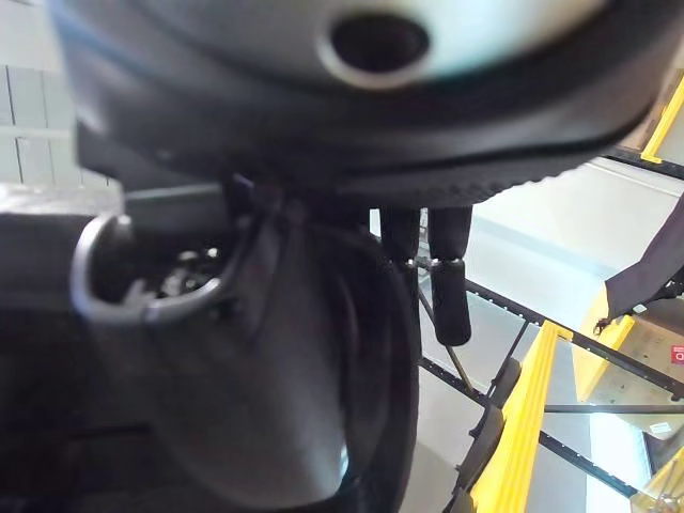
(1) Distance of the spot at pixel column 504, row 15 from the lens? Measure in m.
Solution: 0.043 metres
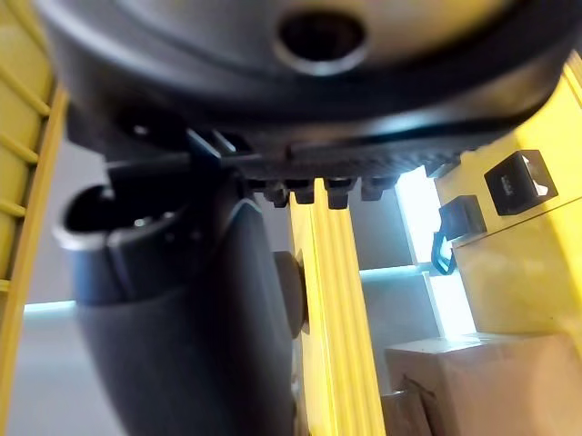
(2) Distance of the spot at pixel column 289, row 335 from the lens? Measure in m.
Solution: 0.094 metres
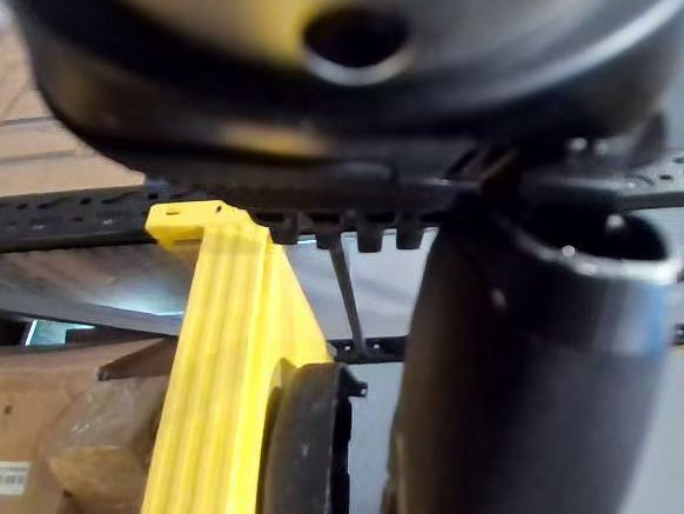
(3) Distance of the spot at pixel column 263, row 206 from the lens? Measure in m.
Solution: 0.072 metres
